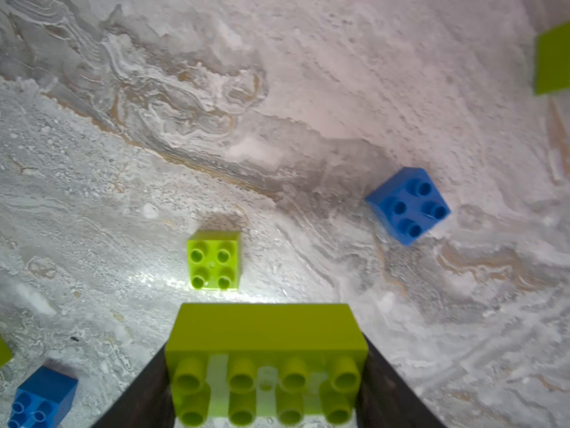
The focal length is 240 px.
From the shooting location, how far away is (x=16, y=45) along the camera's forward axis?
5.19 inches

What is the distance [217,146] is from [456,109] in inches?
5.92

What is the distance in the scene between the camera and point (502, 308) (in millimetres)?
188

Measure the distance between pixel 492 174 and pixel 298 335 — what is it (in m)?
0.167

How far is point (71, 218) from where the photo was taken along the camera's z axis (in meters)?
0.155

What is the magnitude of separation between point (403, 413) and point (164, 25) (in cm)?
19.5

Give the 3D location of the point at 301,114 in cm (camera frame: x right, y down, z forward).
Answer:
(1.0, -5.9, 15.2)

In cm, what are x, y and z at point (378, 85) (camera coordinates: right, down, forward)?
(5.7, -7.3, 15.2)

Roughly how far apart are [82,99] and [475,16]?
9.53 inches

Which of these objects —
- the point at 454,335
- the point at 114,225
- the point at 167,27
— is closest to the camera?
the point at 167,27

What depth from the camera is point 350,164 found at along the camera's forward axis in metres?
0.160

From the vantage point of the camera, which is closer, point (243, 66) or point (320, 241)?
point (243, 66)

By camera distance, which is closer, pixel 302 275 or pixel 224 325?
pixel 224 325

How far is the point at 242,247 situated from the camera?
16.7 cm

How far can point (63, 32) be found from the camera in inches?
5.21

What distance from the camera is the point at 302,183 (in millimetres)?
161

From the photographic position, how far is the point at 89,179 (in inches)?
5.94
